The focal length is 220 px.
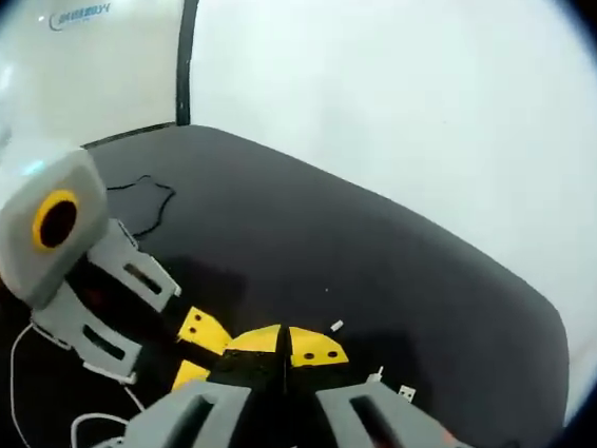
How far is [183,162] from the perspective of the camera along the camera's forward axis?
364 millimetres

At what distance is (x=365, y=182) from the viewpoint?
0.36m

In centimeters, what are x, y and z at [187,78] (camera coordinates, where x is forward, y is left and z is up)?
(59.3, 39.2, 52.5)

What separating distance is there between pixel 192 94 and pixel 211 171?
510 mm

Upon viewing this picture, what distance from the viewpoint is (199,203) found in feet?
0.86

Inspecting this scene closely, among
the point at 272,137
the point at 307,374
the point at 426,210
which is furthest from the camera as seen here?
the point at 272,137

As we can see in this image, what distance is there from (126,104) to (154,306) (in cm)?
81.3

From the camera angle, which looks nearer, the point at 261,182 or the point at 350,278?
the point at 350,278

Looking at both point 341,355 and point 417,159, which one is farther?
point 417,159

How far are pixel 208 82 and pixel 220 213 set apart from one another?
1.770ft

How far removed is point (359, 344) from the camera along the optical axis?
0.459 ft

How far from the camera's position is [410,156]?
0.29 m

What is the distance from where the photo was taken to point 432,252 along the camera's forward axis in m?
0.24

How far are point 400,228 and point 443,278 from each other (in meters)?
0.09

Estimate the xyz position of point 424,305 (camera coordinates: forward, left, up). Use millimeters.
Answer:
(172, -118, -75)

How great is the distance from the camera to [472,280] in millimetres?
200

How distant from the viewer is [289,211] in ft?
0.90

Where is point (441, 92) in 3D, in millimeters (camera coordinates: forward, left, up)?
(220, -201, 183)

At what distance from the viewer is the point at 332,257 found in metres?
0.21

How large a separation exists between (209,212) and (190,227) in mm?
34

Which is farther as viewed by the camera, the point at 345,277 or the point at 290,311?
the point at 345,277

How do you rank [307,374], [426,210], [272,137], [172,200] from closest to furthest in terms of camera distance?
1. [307,374]
2. [172,200]
3. [426,210]
4. [272,137]

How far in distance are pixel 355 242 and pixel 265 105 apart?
0.37 m
